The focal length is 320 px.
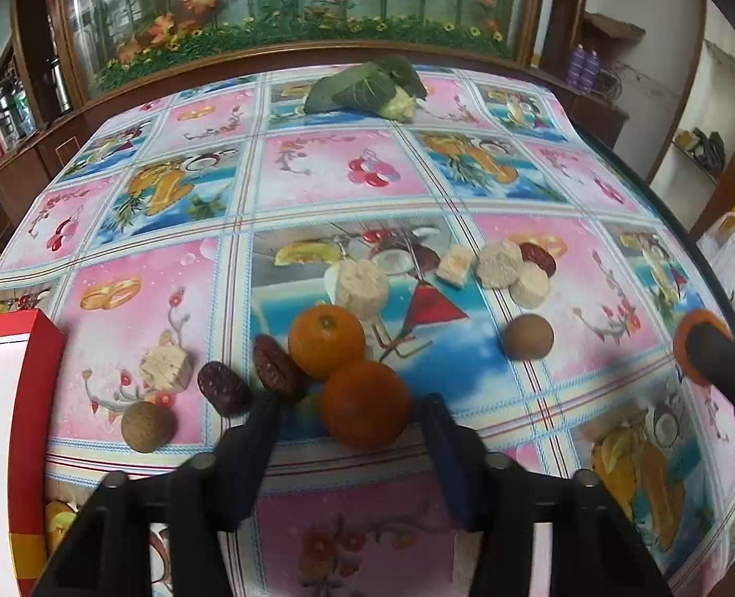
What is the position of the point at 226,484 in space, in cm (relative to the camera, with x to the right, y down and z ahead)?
(-3.6, 4.7, 6.6)

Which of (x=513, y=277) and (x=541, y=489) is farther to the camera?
(x=513, y=277)

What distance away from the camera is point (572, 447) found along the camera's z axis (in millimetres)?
119

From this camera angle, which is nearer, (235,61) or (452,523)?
(452,523)

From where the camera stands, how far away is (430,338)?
152 millimetres

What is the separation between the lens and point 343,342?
0.12m

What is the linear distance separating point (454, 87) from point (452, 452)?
463mm

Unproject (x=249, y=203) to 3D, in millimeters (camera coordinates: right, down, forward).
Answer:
(-82, -68, 208)

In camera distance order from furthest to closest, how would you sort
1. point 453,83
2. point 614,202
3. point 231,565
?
point 453,83 → point 614,202 → point 231,565

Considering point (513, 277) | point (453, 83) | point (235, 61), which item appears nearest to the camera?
point (513, 277)

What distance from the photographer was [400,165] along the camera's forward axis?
24.8cm

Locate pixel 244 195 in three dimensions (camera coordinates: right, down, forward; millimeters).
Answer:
(-89, -77, 215)

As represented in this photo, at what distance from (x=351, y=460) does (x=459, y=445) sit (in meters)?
0.05

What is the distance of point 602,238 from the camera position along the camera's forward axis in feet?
0.72

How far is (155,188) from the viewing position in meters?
0.23

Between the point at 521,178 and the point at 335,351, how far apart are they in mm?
249

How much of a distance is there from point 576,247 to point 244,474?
0.25 m

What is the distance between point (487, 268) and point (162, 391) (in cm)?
17.6

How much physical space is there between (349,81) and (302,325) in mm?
311

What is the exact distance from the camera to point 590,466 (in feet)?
0.37

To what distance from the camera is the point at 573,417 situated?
0.13 metres

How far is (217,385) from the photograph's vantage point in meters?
0.12

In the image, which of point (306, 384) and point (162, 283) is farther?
point (162, 283)
